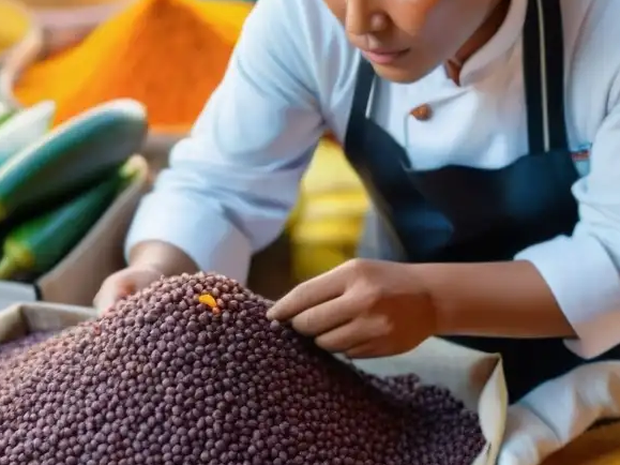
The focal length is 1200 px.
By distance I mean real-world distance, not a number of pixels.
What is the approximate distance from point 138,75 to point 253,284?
0.38 meters

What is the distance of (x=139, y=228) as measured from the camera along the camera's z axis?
4.01ft

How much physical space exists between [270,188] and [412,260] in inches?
6.5

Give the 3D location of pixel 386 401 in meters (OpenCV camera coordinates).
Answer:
(0.07, 0.15, 1.04)

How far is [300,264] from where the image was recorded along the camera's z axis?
137 cm

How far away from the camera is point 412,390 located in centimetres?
106

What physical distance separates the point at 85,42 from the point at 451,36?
3.07 ft

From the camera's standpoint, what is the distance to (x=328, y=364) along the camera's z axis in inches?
39.4

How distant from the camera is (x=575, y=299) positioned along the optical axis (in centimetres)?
104

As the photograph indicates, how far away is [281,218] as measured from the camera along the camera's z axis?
4.13ft

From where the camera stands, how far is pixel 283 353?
97 centimetres

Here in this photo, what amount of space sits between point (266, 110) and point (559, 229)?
0.30m

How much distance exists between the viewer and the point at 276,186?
4.05ft

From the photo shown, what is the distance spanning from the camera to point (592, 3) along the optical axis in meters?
1.02

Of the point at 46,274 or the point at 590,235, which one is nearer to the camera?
the point at 590,235

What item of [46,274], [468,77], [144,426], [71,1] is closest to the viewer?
[144,426]

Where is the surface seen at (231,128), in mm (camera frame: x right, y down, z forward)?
(-78, -104, 1194)

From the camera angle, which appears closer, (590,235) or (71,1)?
(590,235)

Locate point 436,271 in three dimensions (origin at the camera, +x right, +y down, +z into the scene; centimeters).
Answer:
(11, 3, 103)

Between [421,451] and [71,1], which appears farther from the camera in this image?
[71,1]

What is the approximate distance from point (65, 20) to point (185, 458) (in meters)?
1.17

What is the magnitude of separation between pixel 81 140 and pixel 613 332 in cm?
61

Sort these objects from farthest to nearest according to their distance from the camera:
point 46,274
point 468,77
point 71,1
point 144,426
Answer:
point 71,1, point 46,274, point 468,77, point 144,426
